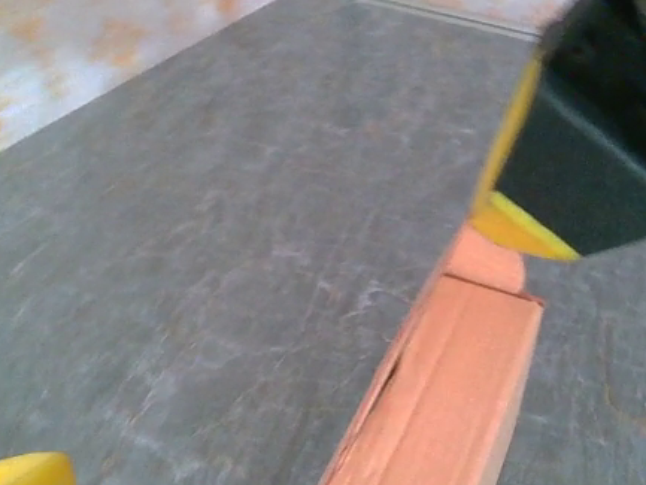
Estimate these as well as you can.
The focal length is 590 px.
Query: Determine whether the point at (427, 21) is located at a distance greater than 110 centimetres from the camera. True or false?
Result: false
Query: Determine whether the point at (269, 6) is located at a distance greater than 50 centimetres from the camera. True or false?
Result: true
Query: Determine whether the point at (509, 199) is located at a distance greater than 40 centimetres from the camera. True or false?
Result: false
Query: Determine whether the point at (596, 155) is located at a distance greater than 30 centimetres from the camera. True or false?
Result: false
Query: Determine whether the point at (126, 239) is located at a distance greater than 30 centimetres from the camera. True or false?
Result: true
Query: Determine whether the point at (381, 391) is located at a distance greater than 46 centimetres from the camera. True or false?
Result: false
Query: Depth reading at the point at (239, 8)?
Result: approximately 67.8 centimetres
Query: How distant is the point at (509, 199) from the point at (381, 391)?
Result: approximately 7.3 centimetres
